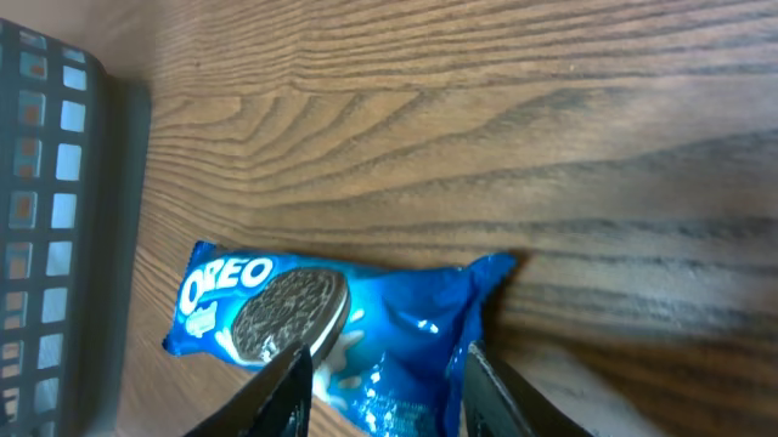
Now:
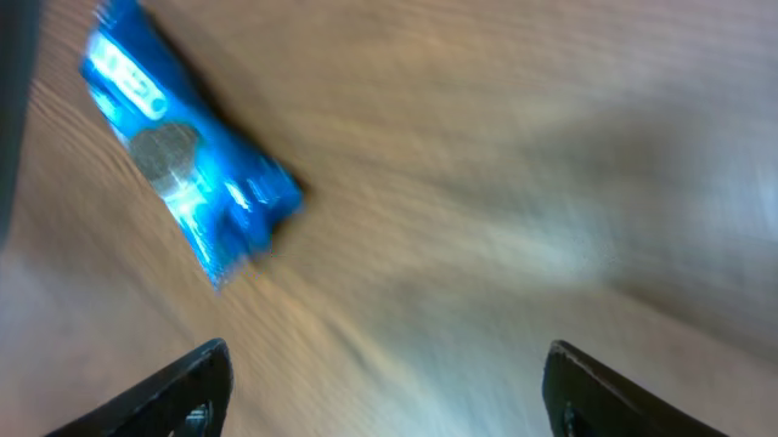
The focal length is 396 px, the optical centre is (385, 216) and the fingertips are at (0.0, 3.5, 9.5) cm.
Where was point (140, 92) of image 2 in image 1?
[235, 273]
